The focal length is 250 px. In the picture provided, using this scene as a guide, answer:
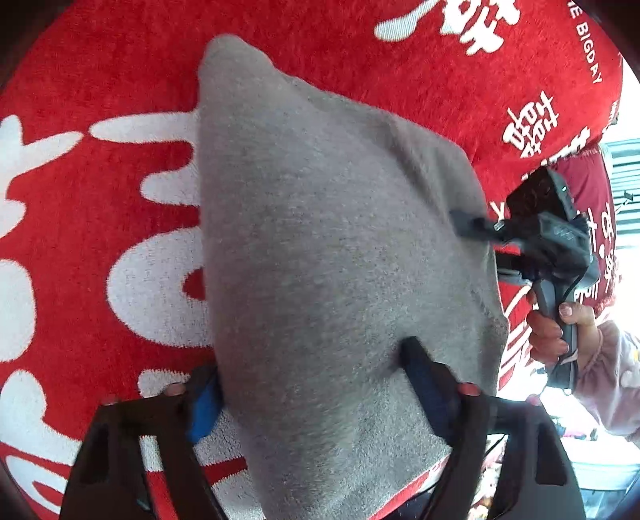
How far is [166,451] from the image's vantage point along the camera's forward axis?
4.6 cm

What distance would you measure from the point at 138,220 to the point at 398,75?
23.9 cm

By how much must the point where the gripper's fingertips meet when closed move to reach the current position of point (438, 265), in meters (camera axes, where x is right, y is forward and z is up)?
(0.072, 0.012, 0.039)

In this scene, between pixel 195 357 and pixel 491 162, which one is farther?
pixel 491 162

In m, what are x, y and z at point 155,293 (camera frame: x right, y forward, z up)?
(-0.085, 0.104, -0.011)

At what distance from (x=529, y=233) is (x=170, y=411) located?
21.4 centimetres

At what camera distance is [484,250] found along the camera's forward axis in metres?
0.171

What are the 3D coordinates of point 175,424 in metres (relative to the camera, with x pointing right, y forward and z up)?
(-0.048, 0.058, -0.049)

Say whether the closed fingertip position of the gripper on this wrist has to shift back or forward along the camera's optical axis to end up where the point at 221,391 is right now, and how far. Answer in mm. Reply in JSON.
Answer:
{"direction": "back", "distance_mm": 39}

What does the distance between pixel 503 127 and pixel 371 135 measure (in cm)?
31.5

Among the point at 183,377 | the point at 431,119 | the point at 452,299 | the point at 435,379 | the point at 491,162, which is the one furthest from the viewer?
the point at 491,162

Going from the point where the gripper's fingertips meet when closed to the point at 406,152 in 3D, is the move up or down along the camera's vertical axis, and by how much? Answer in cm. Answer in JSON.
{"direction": "up", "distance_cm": 11.7}

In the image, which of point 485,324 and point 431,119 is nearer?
point 485,324

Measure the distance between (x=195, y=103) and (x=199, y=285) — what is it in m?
0.123

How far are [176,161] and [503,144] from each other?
1.513 ft

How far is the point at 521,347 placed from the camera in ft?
1.097

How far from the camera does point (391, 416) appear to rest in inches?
4.50

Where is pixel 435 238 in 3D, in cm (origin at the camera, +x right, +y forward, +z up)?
(7.1, 14.5, 2.2)

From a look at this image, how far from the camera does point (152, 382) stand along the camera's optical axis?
0.094 meters

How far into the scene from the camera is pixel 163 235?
0.109 meters

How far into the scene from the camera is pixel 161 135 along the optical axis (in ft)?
0.360

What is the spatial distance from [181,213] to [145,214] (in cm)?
2.1

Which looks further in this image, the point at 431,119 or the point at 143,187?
the point at 431,119

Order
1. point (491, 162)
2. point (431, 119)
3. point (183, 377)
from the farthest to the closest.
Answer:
point (491, 162), point (431, 119), point (183, 377)

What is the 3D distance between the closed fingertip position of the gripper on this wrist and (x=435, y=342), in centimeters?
6.8

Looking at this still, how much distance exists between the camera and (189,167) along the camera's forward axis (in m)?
0.119

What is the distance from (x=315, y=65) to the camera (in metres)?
0.143
